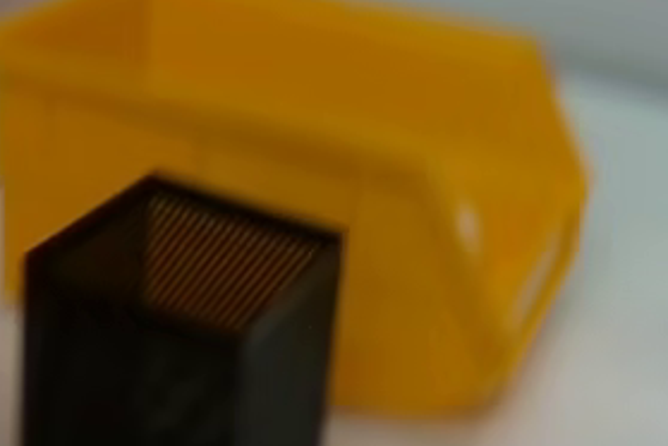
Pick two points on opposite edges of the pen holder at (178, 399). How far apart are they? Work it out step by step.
Physical size ≈ 9.5 cm
Edge pixels: (21, 386), (321, 424)
Size in pixels = √((321 − 21)² + (424 − 386)²) = 302 px
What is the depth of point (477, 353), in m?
0.518
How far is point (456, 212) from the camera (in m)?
0.495
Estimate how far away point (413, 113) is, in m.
0.632
